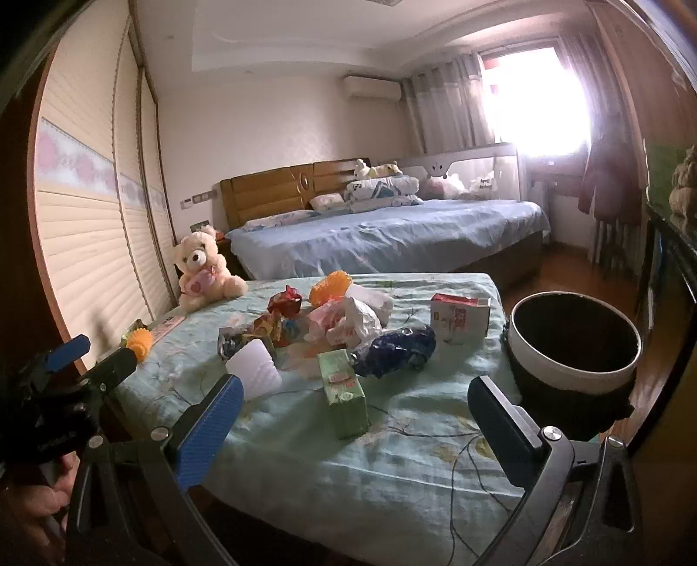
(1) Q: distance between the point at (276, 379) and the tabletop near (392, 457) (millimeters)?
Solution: about 153 millimeters
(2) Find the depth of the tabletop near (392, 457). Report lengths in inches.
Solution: about 7.8 inches
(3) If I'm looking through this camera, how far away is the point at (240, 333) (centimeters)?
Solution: about 38.1 centimeters
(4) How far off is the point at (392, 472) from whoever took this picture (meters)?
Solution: about 0.184 meters
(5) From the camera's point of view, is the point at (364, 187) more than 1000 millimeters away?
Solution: yes
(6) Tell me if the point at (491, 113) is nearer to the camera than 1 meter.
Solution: no
